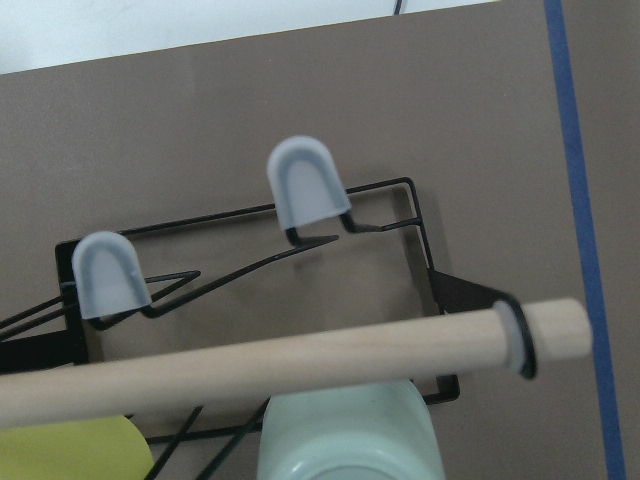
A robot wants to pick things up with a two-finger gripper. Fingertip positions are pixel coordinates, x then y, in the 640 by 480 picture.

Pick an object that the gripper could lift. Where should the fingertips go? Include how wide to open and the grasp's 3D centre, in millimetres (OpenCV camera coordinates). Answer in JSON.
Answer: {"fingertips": [[260, 242], [363, 155]], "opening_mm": 47, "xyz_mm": [-3, -15, 162]}

